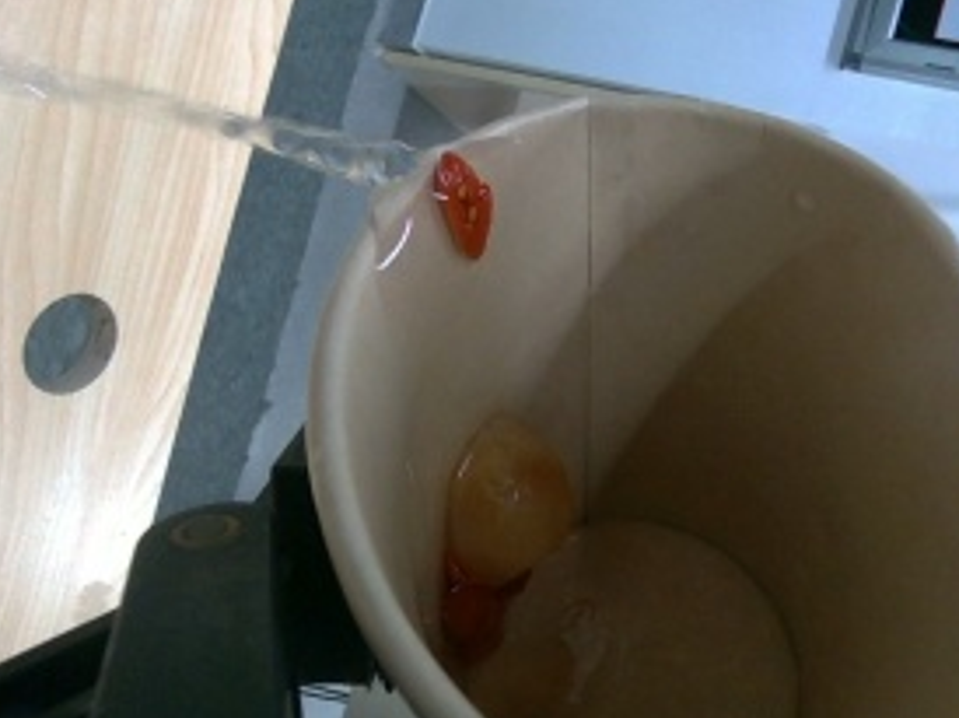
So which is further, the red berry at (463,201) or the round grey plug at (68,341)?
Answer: The round grey plug.
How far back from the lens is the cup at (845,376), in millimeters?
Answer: Around 102 millimeters.
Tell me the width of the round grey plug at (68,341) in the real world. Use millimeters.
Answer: Around 46 millimeters.
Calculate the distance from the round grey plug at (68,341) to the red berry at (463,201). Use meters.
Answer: Around 0.346 meters.
